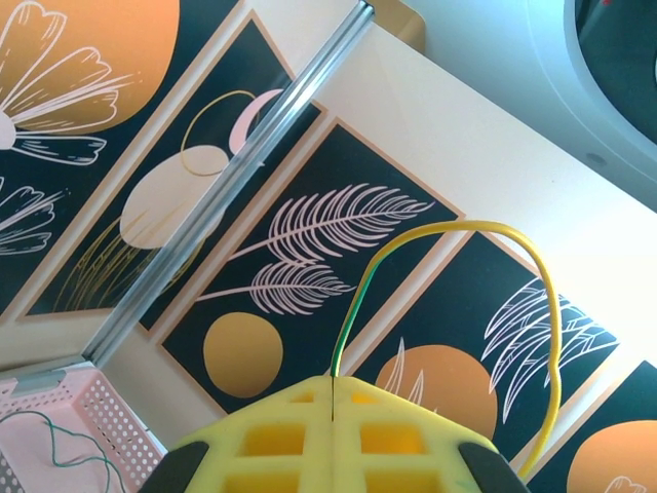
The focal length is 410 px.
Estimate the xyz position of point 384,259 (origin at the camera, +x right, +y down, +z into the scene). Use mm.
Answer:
(113, 20, 793)

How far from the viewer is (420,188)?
2.579 ft

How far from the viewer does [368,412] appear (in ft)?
0.24

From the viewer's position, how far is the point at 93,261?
2.348ft

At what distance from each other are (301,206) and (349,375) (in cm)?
35.1

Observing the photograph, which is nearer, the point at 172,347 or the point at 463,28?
the point at 172,347

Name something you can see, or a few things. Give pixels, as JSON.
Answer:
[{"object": "yellow-green cable", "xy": [464, 225]}]

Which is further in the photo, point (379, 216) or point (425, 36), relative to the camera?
point (425, 36)

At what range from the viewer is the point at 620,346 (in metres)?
0.69

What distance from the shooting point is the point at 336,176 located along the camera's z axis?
82.7cm

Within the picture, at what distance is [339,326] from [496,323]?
0.961 ft

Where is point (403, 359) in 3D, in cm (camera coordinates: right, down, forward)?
(14.7, 21.1, 77.2)

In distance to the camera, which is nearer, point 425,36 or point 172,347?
point 172,347

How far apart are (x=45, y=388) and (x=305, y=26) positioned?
0.77m

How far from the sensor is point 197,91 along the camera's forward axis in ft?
2.09

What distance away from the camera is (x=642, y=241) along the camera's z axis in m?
0.69

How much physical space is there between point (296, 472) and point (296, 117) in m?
0.85

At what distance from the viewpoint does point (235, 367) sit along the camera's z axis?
0.85 metres
